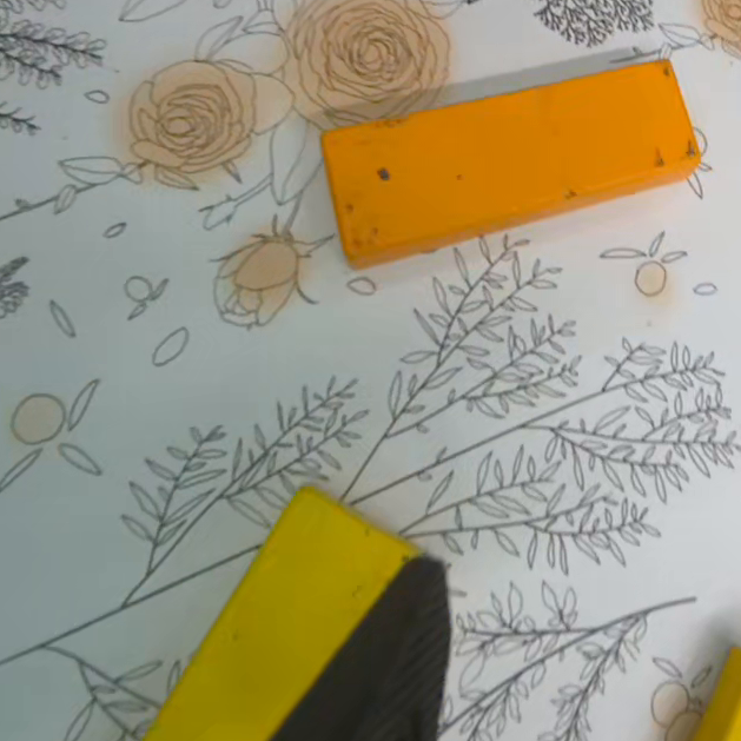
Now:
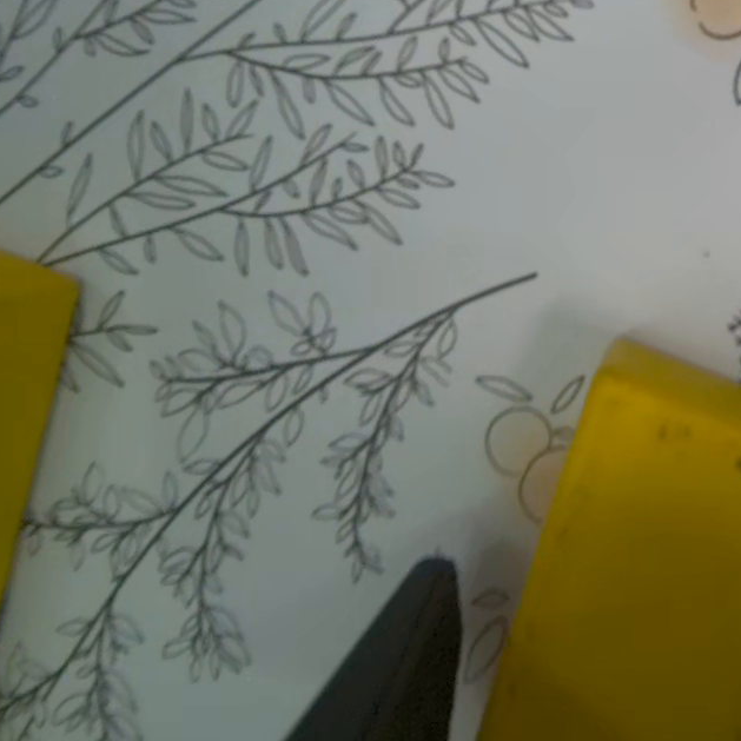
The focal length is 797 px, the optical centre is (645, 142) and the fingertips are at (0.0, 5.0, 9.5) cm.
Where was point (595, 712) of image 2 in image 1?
out of view
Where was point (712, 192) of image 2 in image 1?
out of view
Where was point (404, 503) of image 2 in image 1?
[596, 737]
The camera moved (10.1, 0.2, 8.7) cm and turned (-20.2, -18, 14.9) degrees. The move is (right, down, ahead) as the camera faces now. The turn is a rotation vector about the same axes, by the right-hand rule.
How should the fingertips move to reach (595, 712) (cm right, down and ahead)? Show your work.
In image 1: out of view, so can't triangulate
Estimated depth ≈ 8.6 cm
Right of the camera ≈ -0.6 cm
Down from the camera ≈ 5.8 cm
From the fingertips = (right, down, depth) - fingertips = (-0.6, 5.8, 8.6) - (0.0, 5.0, 9.5) = (-0.6, 0.8, -0.9) cm
Between the fingers? yes
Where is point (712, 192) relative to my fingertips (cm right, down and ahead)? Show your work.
In image 1: out of view, so can't triangulate
Estimated depth ≈ 9.8 cm
Right of the camera = (x - centre x) * depth / focal length = (712 - 645) * 9.8 / 797 = 0.8 cm
Down from the camera = (y - centre y) * depth / focal length = (192 - 142) * 9.8 / 797 = 0.6 cm
From the fingertips = (right, down, depth) - fingertips = (0.8, 0.6, 9.8) - (0.0, 5.0, 9.5) = (0.8, -4.4, 0.3) cm
Between the fingers? no
